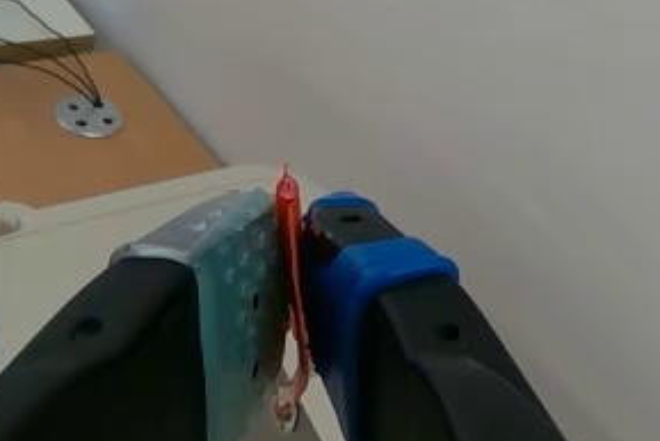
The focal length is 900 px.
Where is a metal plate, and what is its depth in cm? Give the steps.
Location: (85, 119)
Edge pixels: (55, 111), (122, 124)
Apparent span = sqrt((122 - 55)^2 + (124 - 111)^2) = 68 px
True span ≈ 7.3 cm
Depth = focal length * true span / apparent span = 900 * 7.3 / 68 = 96.6 cm
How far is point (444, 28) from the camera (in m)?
0.723
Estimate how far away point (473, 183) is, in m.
0.742
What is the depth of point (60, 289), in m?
0.530
